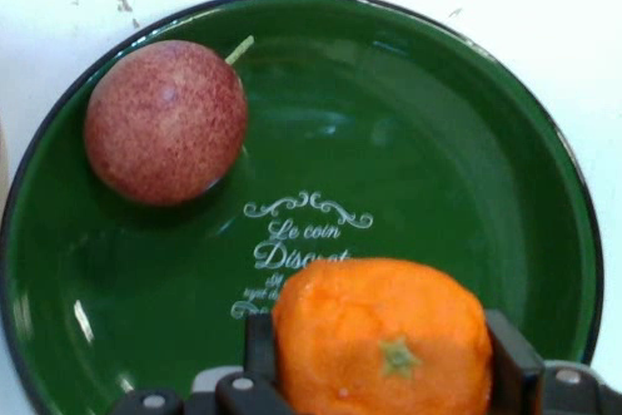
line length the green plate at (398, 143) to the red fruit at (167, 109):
10.7 centimetres.
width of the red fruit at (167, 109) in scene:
6.5 centimetres.
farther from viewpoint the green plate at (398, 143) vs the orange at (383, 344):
The green plate.
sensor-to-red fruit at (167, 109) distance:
27.4 centimetres.
